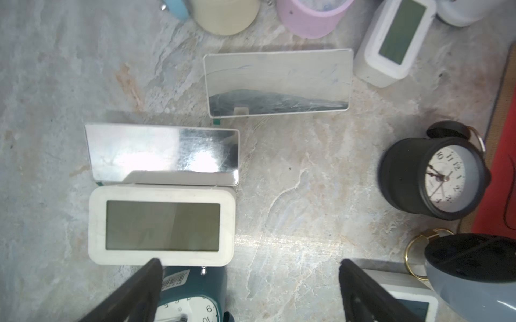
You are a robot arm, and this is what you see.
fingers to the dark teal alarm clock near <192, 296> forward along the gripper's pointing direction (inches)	1.4
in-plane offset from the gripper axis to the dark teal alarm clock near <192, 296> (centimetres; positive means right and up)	-5.7, -9.1
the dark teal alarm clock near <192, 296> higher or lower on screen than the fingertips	lower
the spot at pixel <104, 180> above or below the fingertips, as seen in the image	above
